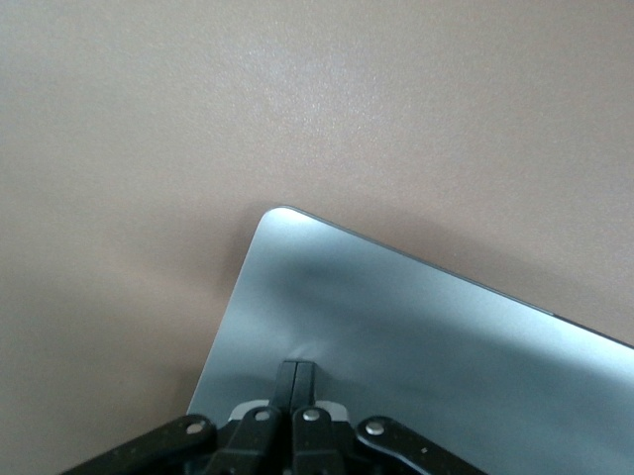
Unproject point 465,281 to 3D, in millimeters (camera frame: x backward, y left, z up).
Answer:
(-154, -58, -16)

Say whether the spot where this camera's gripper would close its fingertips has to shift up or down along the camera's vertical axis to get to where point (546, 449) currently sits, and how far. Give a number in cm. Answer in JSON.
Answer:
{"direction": "down", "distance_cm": 2.7}

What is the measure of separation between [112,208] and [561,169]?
184 millimetres

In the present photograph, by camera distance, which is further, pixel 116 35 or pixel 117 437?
pixel 117 437

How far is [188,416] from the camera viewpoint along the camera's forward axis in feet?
0.370

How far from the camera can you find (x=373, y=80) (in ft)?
0.491

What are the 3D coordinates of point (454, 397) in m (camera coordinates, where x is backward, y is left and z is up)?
(-0.161, -0.056, -0.066)

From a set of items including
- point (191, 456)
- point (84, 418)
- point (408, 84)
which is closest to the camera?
point (191, 456)

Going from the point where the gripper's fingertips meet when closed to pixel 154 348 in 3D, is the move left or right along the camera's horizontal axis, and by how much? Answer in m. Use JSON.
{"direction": "left", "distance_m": 0.063}

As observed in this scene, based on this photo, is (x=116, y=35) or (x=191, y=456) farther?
(x=116, y=35)

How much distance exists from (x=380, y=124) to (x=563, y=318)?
0.363ft

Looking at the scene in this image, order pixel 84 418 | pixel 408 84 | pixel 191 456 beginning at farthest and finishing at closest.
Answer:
1. pixel 84 418
2. pixel 408 84
3. pixel 191 456

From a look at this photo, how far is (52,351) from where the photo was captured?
0.172m

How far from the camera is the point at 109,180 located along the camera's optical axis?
15.9 centimetres

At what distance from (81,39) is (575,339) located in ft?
0.767

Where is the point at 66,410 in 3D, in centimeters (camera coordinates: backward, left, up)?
(-17.5, 11.7, -7.8)

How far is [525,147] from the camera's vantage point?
151 mm

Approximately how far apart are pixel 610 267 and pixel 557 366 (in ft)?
0.152

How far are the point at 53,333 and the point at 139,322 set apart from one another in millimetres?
40

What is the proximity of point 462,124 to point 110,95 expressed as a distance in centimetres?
14.2

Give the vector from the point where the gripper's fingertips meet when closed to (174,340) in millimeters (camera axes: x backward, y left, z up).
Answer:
(-4, 54, 19)

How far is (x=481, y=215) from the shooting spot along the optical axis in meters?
0.155

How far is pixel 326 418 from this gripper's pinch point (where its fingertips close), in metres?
0.050

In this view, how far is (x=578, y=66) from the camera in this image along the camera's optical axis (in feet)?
0.479

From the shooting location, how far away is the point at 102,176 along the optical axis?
0.159 m

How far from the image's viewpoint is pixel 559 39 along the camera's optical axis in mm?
145

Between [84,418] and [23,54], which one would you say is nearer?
[23,54]
